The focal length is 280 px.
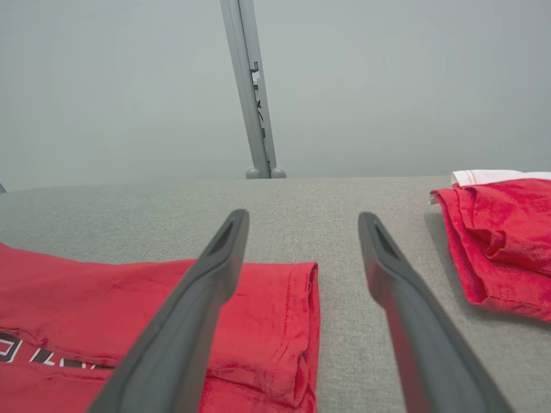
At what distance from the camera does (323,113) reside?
637 millimetres

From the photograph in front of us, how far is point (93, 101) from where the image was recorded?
30.41 inches

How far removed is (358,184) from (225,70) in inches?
17.36

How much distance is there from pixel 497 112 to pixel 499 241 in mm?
524

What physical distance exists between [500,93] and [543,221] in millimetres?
463

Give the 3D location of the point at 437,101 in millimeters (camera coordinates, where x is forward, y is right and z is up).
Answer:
(559, 346, 225)

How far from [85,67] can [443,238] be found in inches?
34.35

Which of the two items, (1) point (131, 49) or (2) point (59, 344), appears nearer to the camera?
(2) point (59, 344)

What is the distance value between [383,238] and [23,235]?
46.9 cm

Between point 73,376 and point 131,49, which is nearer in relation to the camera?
point 73,376

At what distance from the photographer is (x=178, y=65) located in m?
0.661

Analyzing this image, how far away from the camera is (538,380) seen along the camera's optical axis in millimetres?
150

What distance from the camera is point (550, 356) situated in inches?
6.23

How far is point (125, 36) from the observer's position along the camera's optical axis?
65.4cm

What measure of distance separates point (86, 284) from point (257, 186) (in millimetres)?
241

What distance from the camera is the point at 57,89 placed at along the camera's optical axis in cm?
77.8

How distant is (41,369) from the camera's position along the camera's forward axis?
0.691 ft

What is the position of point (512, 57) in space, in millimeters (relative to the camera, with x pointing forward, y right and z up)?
(478, 459, 291)

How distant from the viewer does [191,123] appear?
0.738 metres

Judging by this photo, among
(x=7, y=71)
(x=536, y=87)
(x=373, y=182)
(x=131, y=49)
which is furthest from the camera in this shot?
(x=7, y=71)

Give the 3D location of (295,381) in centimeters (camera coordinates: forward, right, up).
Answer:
(15.4, 1.1, -9.7)

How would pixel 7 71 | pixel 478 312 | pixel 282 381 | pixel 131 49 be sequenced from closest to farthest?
pixel 282 381, pixel 478 312, pixel 131 49, pixel 7 71

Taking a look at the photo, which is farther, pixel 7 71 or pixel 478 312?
pixel 7 71
